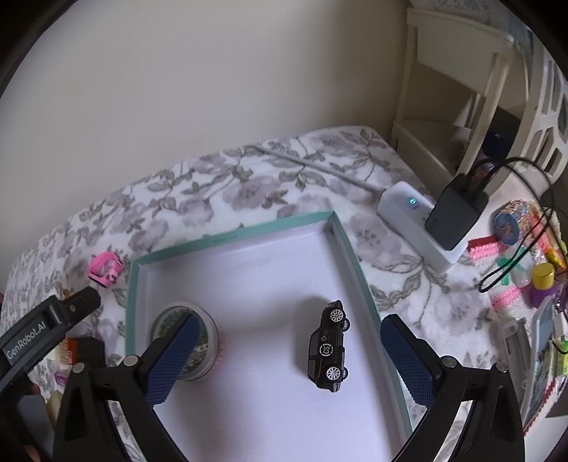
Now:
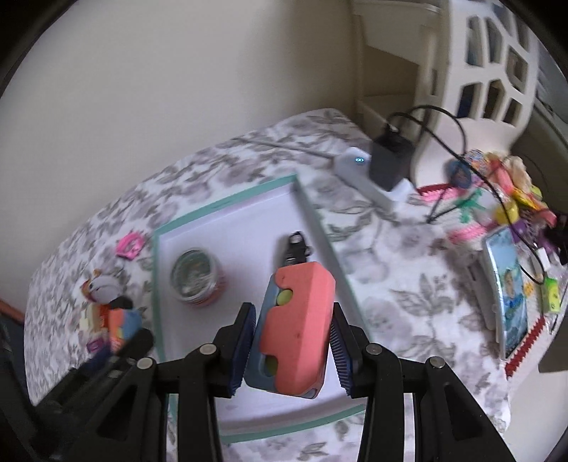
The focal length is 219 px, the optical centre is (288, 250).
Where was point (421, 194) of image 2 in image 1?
[470, 250]
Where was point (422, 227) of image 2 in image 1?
[471, 294]
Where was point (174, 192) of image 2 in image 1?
[166, 205]
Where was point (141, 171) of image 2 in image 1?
[132, 171]
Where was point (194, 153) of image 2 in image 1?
[197, 157]
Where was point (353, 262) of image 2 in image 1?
hidden
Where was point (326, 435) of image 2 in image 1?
out of view
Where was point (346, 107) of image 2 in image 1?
[381, 128]
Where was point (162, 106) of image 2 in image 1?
[166, 94]
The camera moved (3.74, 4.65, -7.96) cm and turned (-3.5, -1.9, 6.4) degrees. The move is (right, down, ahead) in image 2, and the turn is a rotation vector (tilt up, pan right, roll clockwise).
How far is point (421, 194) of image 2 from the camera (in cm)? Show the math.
Same point in image 1: (470, 250)
Lens distortion: too large to triangulate
Depth ≈ 28.6 cm
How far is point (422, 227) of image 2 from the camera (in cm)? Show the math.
Same point in image 1: (471, 294)
Lens distortion: too large to triangulate
Depth ≈ 25.6 cm
